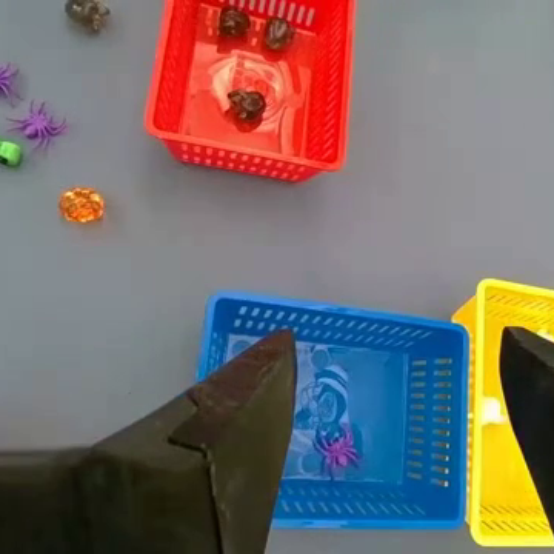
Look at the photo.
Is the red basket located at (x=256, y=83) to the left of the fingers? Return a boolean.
true

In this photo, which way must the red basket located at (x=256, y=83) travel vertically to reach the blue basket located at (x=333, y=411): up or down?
down

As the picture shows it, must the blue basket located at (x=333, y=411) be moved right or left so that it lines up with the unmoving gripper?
right

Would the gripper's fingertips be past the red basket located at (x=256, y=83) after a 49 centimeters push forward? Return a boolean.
true

